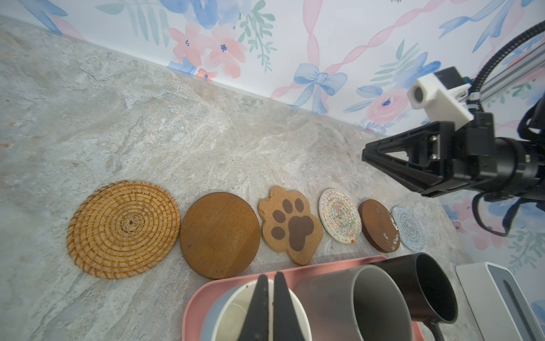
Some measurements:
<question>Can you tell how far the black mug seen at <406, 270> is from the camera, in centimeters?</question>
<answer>27.4 cm</answer>
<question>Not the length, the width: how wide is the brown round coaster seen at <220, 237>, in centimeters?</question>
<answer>10.7 cm</answer>
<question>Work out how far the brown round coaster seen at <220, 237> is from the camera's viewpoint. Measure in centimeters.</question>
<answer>25.6 cm</answer>
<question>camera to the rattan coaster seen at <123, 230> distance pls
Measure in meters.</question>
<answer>0.219 m</answer>
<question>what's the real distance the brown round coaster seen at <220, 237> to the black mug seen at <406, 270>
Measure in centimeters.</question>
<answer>26.7 cm</answer>
